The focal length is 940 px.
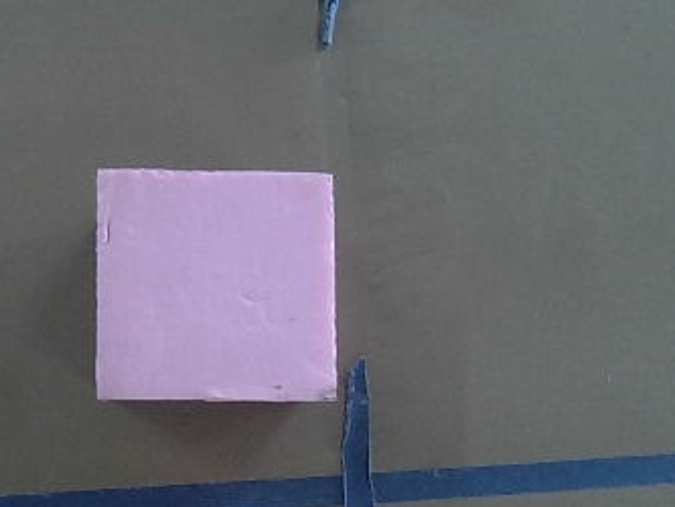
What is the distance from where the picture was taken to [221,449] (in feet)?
0.962

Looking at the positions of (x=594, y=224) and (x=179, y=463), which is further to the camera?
(x=594, y=224)

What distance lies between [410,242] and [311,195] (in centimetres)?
7.5

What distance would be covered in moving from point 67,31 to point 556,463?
21.3cm

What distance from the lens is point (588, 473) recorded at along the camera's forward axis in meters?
0.316

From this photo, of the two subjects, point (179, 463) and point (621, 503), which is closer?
point (179, 463)

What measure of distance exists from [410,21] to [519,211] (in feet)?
0.243

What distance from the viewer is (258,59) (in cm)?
31.5

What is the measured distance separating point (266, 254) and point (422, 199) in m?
0.089

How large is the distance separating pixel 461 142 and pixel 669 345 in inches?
3.86

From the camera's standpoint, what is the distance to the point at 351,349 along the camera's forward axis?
30.7cm

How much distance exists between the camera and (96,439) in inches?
11.25

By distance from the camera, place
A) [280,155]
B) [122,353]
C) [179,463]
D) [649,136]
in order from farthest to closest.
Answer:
[649,136], [280,155], [179,463], [122,353]

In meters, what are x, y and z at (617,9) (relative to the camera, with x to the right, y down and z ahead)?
(0.096, -0.084, 0.344)

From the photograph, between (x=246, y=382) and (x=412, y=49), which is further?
(x=412, y=49)

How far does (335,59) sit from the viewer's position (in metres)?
0.320

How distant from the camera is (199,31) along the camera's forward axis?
1.024 feet

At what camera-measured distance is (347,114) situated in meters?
0.318

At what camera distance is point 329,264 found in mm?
248

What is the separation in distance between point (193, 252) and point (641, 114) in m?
0.178

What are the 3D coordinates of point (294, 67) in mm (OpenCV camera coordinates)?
(-14, -61, 317)

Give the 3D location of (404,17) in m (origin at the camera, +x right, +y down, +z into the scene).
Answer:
(0.022, -0.079, 0.327)

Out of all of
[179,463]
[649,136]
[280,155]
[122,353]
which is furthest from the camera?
[649,136]
